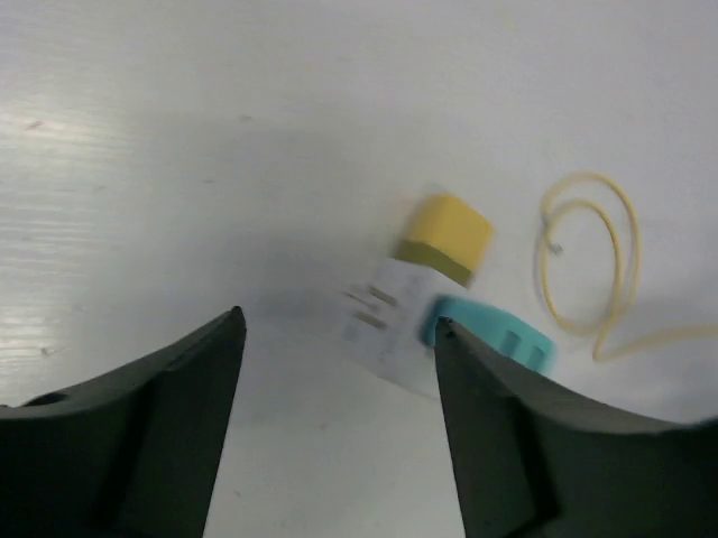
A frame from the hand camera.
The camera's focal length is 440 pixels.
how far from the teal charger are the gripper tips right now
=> I'd put it at 3.1 in.
